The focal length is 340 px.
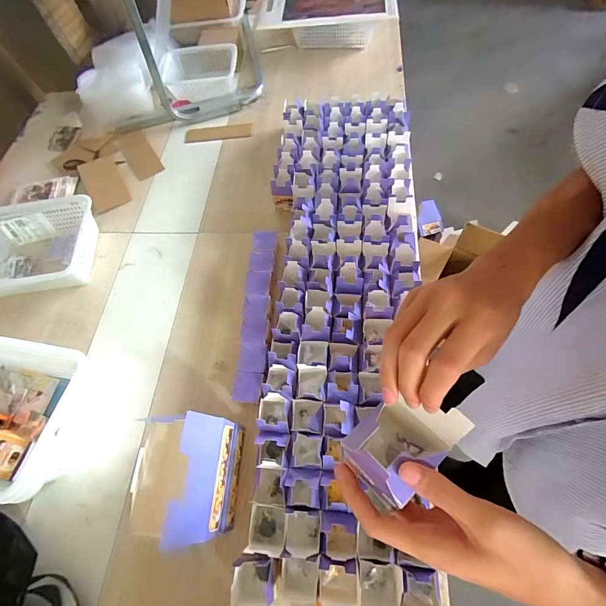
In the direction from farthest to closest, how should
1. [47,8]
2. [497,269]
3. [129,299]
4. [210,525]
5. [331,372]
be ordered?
1. [47,8]
2. [129,299]
3. [331,372]
4. [210,525]
5. [497,269]

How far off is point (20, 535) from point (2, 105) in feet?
5.844

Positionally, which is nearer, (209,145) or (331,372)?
(331,372)

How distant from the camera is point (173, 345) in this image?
2.701ft

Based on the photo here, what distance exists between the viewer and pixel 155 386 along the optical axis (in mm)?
779

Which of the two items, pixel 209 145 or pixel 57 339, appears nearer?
pixel 57 339

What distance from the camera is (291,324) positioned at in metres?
0.748

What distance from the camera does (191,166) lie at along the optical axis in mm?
1101

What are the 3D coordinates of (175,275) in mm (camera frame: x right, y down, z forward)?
(-350, -76, 934)

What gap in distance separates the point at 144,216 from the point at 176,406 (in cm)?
60.6

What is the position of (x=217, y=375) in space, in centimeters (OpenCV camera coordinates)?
(-19.4, 16.5, 76.7)

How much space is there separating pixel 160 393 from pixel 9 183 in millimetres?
978

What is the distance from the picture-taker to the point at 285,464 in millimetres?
609

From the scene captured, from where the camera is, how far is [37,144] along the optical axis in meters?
1.193

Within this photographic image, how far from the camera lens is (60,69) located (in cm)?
131.2

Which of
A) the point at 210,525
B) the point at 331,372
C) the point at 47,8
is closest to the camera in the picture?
the point at 210,525

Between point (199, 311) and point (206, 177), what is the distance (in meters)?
0.468

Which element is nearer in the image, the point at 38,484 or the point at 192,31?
the point at 38,484

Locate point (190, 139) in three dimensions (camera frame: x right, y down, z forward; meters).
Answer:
(-0.387, -0.561, 1.166)

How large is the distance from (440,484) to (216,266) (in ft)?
2.613

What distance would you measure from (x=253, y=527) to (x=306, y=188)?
75.7cm

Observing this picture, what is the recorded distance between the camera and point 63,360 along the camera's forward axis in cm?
69.9

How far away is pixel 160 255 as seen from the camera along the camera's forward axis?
3.139 ft
